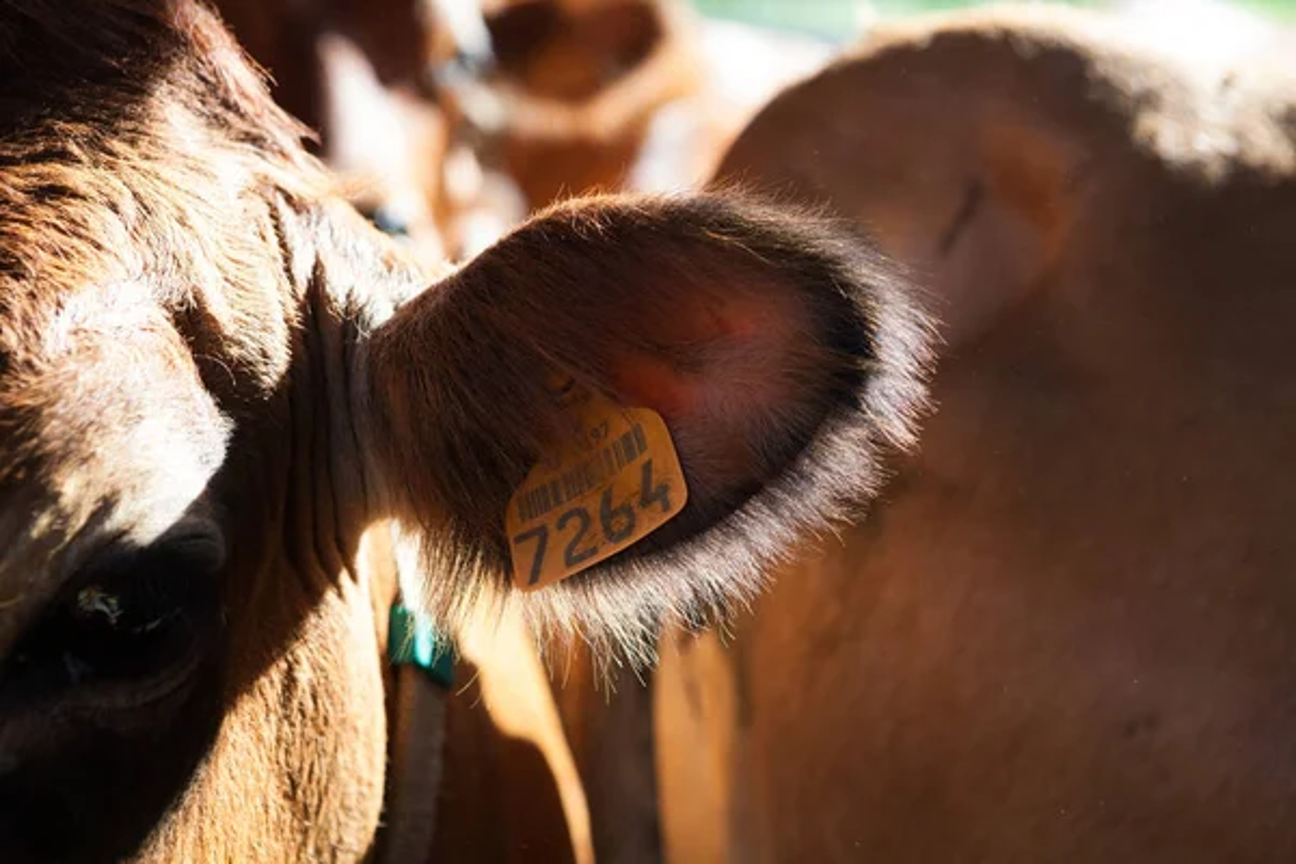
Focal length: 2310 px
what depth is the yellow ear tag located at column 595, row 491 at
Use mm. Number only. 742
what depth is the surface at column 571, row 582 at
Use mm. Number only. 761
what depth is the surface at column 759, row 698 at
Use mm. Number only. 954
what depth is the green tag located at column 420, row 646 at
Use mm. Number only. 875
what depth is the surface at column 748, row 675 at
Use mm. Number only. 964
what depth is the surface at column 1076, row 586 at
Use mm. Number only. 852
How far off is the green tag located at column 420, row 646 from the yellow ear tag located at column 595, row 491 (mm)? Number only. 163
